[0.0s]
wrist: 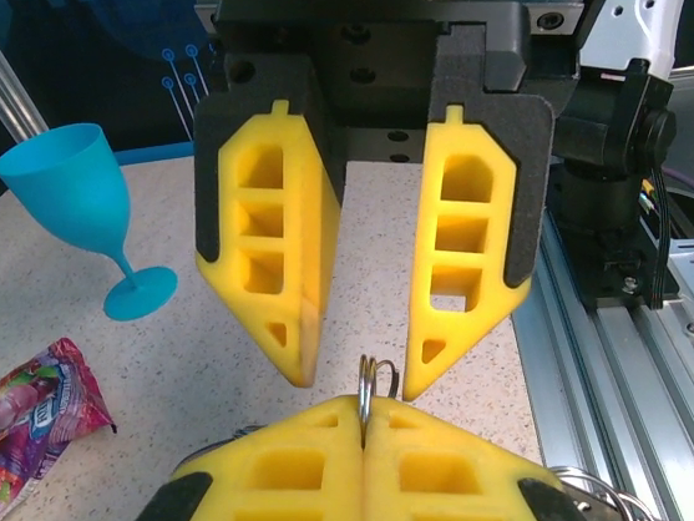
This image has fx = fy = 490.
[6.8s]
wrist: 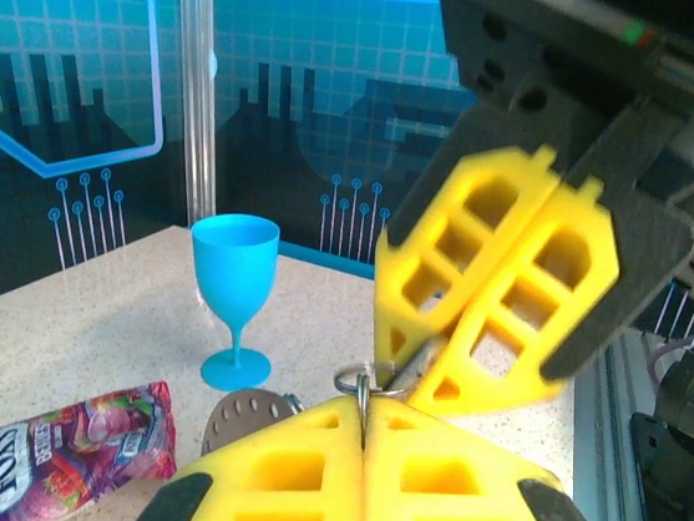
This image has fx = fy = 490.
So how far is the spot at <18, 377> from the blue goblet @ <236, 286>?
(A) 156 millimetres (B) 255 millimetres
(B)
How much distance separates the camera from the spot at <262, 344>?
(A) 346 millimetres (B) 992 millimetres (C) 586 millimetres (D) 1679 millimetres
(C)
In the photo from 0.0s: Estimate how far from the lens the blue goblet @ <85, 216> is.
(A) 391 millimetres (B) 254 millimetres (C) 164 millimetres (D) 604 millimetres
(A)
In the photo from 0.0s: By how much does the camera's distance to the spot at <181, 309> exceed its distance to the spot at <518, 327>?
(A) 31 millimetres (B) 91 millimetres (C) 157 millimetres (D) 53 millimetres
(B)
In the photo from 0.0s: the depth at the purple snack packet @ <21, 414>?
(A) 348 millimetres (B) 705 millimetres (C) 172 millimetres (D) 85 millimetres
(A)
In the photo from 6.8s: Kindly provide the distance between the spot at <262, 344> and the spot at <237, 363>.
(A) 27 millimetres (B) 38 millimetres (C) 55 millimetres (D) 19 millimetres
(C)
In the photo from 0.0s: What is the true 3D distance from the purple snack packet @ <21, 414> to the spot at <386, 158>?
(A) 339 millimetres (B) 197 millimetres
(A)
